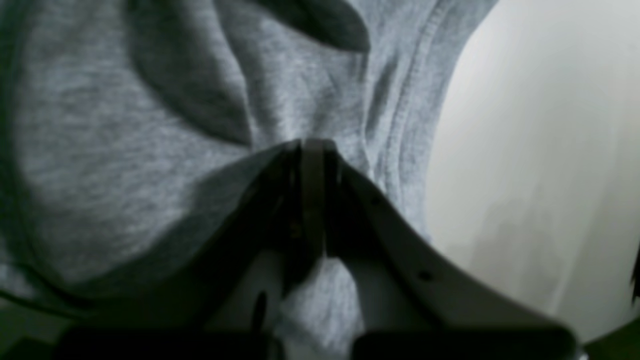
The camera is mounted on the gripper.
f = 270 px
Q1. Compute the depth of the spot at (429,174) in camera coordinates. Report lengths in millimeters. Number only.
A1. 153

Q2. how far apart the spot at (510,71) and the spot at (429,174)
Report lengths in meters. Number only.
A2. 0.090

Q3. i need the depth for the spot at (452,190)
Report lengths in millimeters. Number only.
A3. 166

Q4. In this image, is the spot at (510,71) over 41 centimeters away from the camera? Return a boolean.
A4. false

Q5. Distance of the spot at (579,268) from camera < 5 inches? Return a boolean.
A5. false

